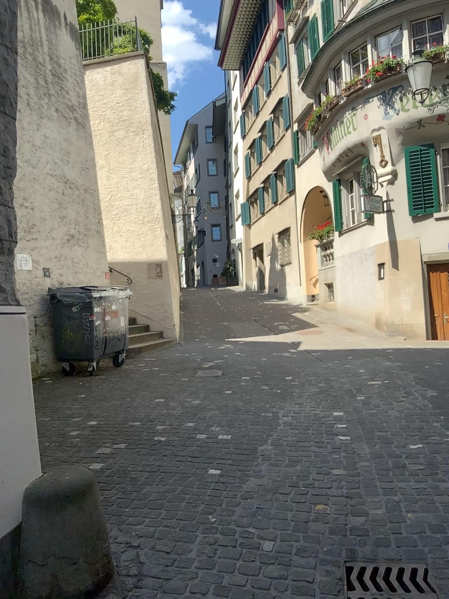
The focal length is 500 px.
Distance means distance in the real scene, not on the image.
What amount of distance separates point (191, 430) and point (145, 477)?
1079 mm

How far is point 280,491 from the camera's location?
121 inches

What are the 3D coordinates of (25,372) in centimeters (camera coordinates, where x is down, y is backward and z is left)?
(32, -218, 87)

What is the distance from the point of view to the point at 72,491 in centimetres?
211

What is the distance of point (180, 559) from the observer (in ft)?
7.68

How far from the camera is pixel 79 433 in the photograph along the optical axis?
4.34 m

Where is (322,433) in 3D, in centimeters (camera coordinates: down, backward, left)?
(114, -421, -82)

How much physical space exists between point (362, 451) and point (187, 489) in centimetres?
139

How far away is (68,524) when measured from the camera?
2.07 meters

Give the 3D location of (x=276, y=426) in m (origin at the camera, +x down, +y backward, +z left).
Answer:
(1.15, -4.48, -0.45)

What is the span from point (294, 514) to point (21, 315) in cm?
180

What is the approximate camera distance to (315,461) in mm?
3562

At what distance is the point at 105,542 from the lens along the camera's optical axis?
2.17 metres

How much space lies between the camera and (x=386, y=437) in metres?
4.00

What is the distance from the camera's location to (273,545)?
245 centimetres
